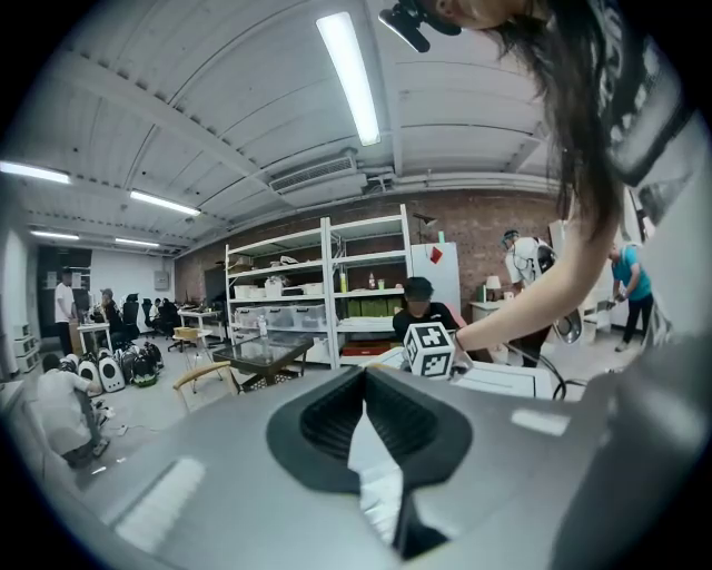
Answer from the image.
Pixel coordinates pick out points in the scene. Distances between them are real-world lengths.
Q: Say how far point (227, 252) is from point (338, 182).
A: about 2.34 metres
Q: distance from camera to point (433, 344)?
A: about 0.25 metres
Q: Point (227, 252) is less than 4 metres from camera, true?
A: yes
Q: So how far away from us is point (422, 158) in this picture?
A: about 2.10 metres
